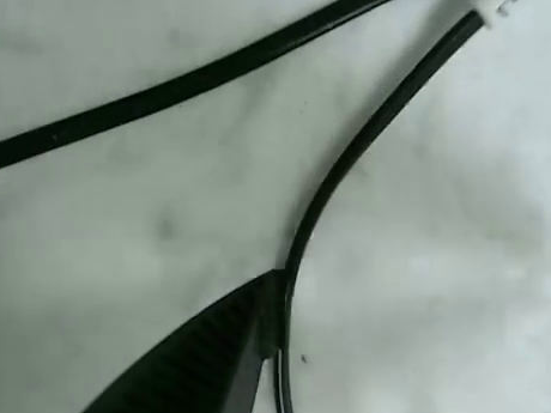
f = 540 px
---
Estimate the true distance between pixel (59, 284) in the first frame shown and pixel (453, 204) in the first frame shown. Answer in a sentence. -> The Euclidean distance from pixel (59, 284) in the first frame shown to pixel (453, 204) in the first frame shown measures 3.9 in.
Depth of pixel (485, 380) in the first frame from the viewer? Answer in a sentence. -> The depth of pixel (485, 380) in the first frame is 5.3 in.
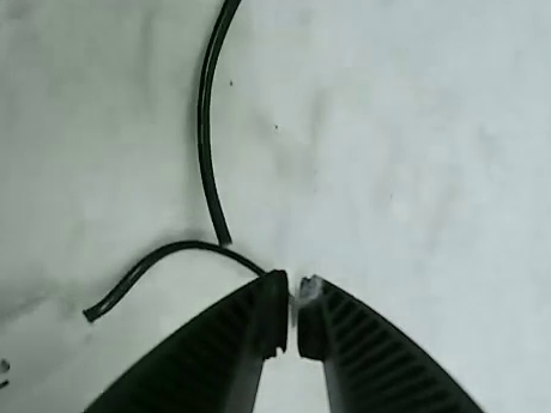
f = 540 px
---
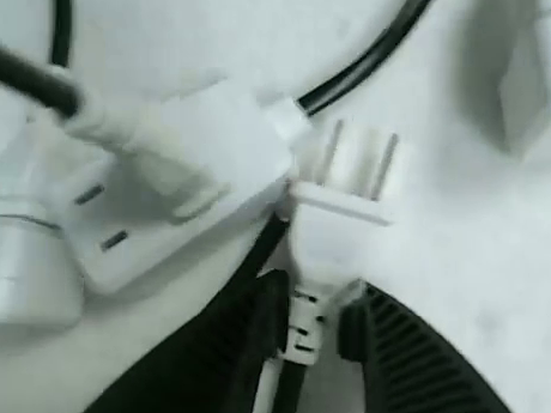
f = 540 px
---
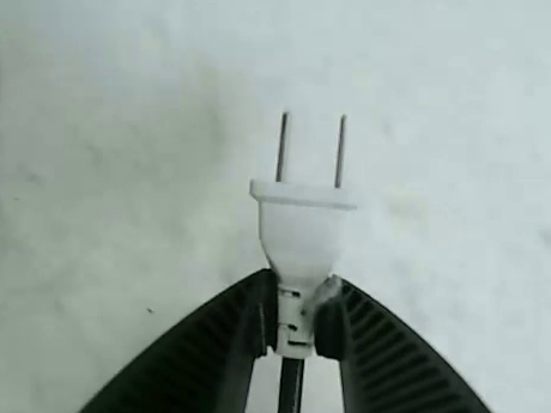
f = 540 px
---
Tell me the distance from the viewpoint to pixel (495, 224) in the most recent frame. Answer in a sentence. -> Looking through the camera, pixel (495, 224) in the most recent frame is about 6.7 in away.
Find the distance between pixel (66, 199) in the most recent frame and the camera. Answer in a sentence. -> Pixel (66, 199) in the most recent frame sits 7.6 in from the camera.
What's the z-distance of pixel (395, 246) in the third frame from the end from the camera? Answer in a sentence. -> The image puts pixel (395, 246) in the third frame from the end at a depth of 8.1 in.
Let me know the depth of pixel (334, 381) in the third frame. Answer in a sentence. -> Pixel (334, 381) in the third frame has a depth from the camera of 4.7 in.
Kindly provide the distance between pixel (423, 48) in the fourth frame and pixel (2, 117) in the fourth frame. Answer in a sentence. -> The direct distance between pixel (423, 48) in the fourth frame and pixel (2, 117) in the fourth frame works out to 5.4 in.
